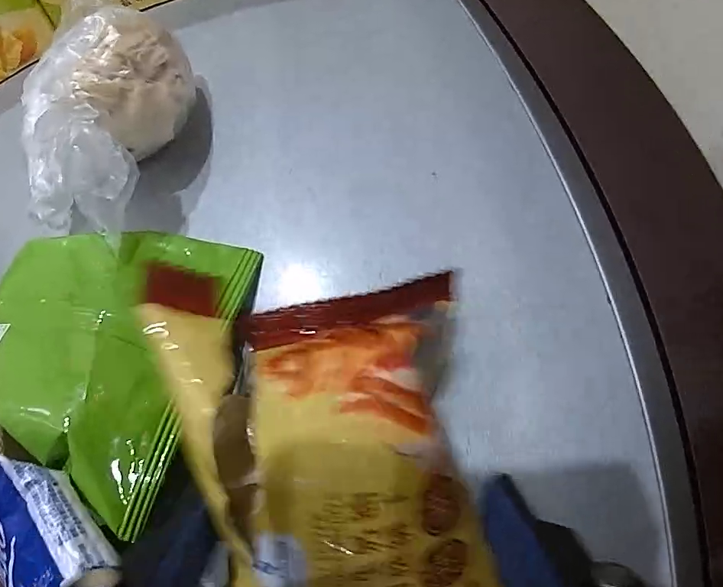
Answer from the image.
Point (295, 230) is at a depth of 15.6 cm.
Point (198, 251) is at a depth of 14.5 cm.
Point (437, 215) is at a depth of 15.4 cm.
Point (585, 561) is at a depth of 6.8 cm.
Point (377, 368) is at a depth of 9.5 cm.
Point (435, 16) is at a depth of 20.8 cm.
